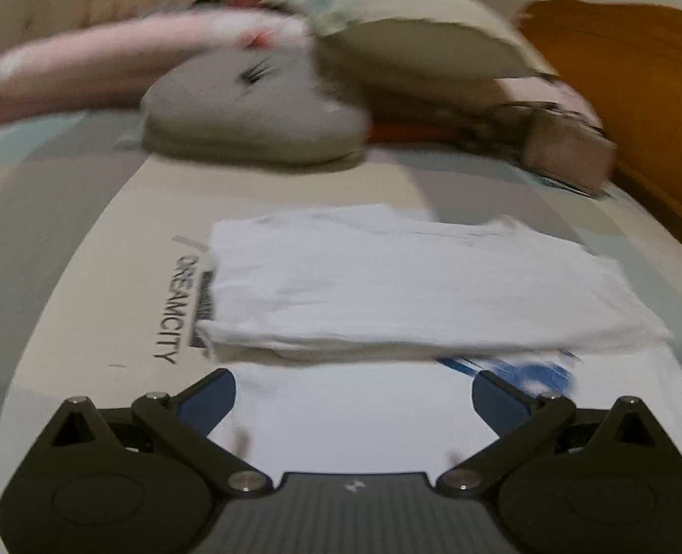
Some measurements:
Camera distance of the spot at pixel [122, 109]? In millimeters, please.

592 mm

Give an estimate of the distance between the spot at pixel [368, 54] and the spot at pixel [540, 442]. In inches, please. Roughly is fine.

24 in

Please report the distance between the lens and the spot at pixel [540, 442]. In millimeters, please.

66 mm

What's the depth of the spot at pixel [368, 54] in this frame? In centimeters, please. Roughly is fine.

53 cm

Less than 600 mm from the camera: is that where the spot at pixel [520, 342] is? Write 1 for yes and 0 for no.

1

